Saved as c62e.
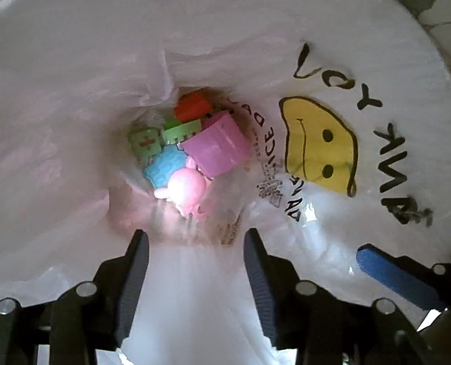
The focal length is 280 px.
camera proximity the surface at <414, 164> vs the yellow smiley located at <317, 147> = The surface at <414, 164>
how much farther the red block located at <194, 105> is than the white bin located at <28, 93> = 0.213 meters
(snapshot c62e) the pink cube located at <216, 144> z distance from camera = 0.292 meters
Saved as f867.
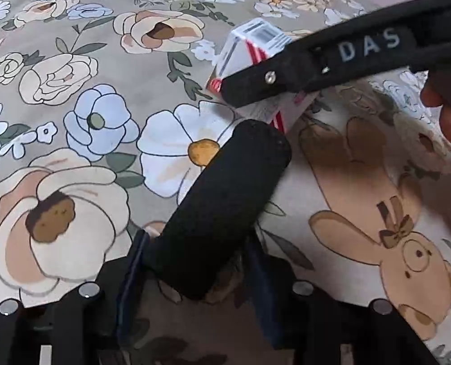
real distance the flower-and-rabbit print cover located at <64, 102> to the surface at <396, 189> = 0.235 meters
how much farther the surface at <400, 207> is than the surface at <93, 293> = 0.086 meters
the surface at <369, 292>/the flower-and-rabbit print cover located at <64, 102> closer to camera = The surface at <369, 292>
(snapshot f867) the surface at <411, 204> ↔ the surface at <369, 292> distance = 0.078 meters
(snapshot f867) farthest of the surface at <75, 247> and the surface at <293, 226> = The surface at <293, 226>
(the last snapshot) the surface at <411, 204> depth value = 0.163 meters
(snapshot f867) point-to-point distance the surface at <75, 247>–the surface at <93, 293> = 0.049 meters
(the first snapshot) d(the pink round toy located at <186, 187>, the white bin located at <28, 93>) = 0.253 meters
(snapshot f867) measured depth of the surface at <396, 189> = 0.167 meters
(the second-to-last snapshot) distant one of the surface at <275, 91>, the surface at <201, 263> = The surface at <201, 263>
